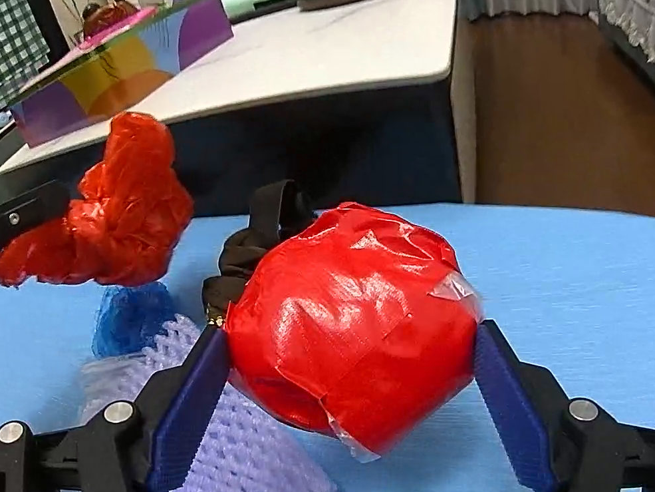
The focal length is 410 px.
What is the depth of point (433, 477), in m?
0.15
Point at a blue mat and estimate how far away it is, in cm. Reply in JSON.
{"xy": [583, 271], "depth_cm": 20.6}
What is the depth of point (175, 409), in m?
0.07
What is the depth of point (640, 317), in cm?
17.2
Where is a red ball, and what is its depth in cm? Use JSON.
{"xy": [350, 318], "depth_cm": 10.8}
